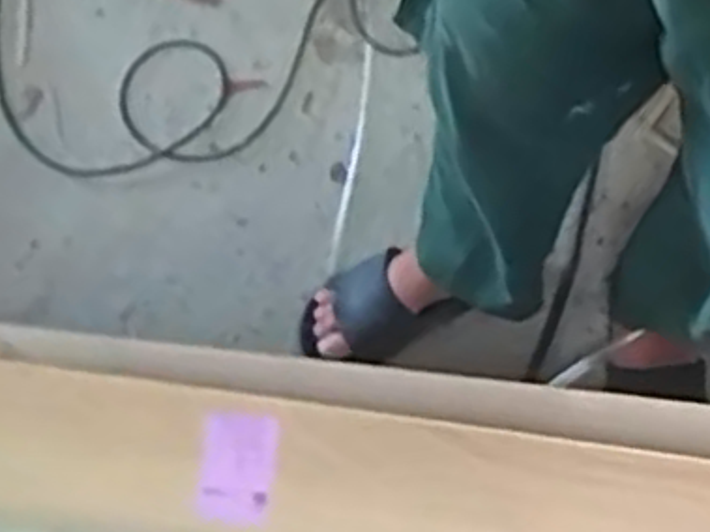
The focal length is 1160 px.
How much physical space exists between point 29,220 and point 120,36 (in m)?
0.255

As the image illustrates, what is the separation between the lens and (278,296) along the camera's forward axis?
1384 mm

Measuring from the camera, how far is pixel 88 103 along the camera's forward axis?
4.942 feet

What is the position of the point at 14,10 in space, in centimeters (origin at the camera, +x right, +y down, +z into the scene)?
(-41.7, -31.3, 155.7)

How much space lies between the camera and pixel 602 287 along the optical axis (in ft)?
4.403

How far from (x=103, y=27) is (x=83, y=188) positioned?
21.3 cm

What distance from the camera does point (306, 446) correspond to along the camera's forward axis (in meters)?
0.650

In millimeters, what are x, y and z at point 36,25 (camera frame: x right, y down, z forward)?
(-389, -295, 1551)

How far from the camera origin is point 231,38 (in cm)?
149.9

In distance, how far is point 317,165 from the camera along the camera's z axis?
144.0 cm

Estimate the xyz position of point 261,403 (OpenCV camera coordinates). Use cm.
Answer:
(-5.1, 7.8, 66.1)

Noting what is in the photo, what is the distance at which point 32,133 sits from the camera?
4.953ft

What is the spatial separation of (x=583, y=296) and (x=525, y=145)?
1.722ft

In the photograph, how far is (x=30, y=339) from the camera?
75.8 cm

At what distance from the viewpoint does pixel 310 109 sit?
146.6cm
